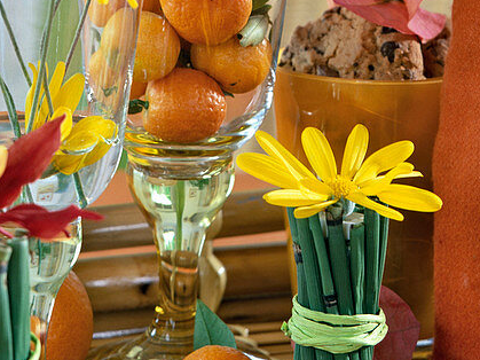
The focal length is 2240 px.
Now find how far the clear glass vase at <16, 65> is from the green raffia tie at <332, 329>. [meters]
Roughly 0.144 meters in a straight line.
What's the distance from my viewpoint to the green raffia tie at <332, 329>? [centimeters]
The depth is 76.7 centimeters.
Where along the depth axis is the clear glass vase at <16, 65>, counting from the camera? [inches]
Maybe 31.2 inches.
